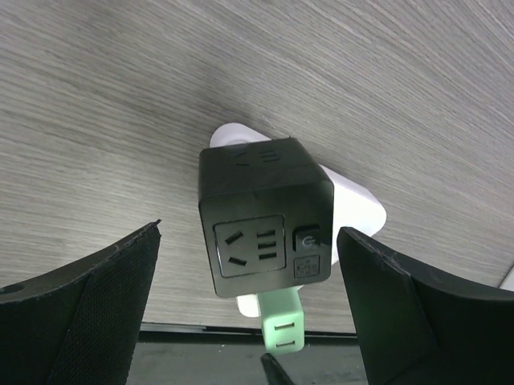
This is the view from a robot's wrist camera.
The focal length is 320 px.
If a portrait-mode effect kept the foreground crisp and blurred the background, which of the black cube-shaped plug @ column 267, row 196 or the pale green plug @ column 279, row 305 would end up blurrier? The pale green plug
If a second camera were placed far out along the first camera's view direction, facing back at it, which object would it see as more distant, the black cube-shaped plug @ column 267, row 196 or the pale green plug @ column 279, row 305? The black cube-shaped plug
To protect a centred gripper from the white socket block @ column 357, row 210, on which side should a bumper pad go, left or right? Right
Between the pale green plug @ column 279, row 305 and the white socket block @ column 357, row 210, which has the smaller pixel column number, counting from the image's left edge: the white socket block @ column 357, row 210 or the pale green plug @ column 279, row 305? The pale green plug
